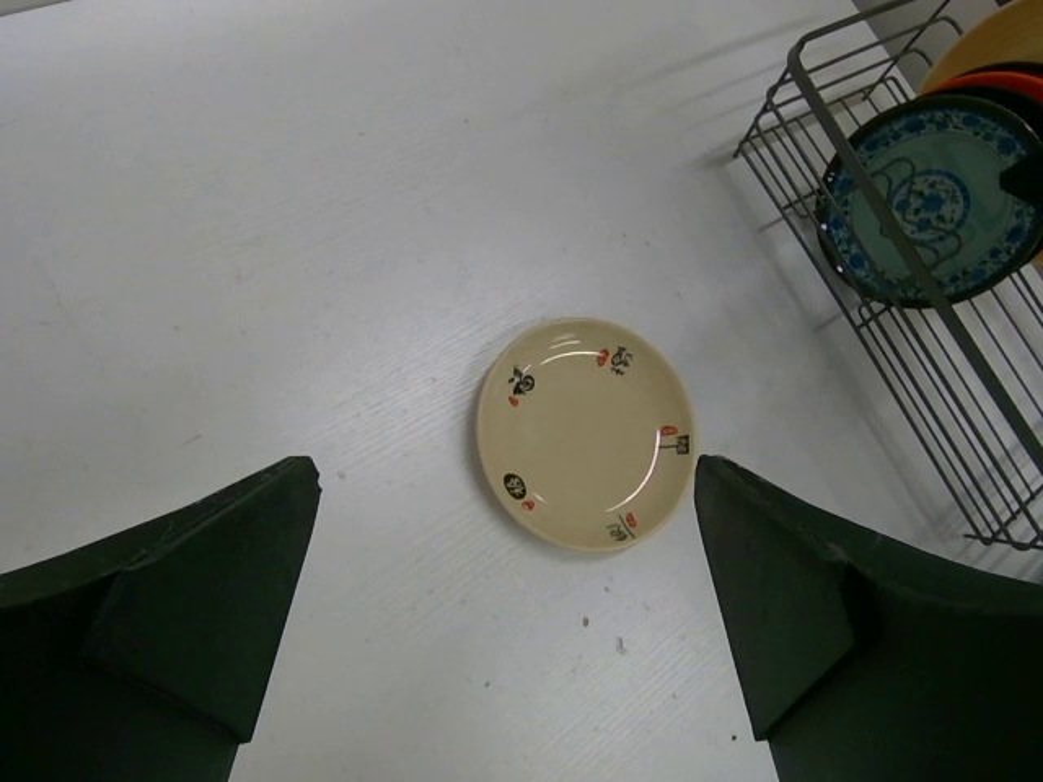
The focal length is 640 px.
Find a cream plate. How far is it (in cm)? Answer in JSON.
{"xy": [584, 414], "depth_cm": 42.1}
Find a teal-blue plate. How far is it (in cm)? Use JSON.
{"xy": [936, 153], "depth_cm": 45.3}
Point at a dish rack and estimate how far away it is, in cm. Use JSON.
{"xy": [972, 354], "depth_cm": 41.0}
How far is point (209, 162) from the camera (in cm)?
38.7
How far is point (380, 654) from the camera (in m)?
0.35
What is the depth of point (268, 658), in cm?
12.4
